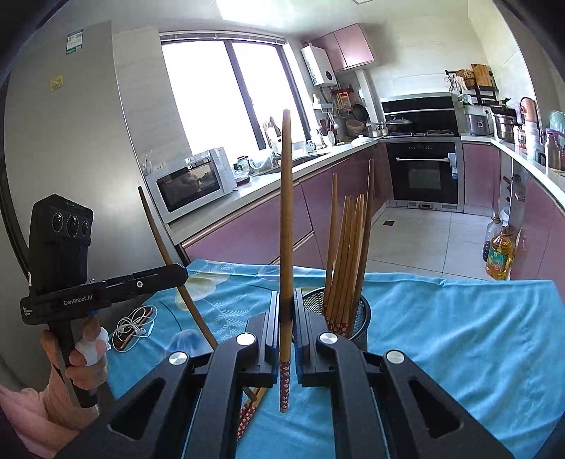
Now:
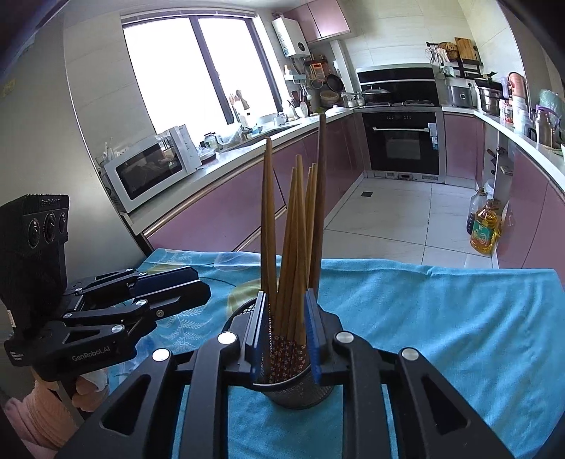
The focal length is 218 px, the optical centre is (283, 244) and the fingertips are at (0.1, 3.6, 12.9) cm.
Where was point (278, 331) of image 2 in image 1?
[329, 318]
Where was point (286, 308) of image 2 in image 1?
[336, 304]
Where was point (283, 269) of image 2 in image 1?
[337, 271]
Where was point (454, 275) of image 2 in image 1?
[462, 285]
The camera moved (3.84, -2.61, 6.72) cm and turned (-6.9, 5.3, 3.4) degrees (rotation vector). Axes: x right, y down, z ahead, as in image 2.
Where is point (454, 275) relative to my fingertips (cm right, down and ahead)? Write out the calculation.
Same point in image 1: (462, 285)
Lens distortion: too large to triangulate
Estimated depth: about 23.0 cm
Right of the camera: about 23.6 cm
Down from the camera: about 4.3 cm
Offset = (right, down, depth) - fingertips = (23.6, 4.3, 23.0) - (0.1, 3.6, 12.9) = (23.5, 0.7, 10.1) cm
Would closing now pinch that exact spot? no
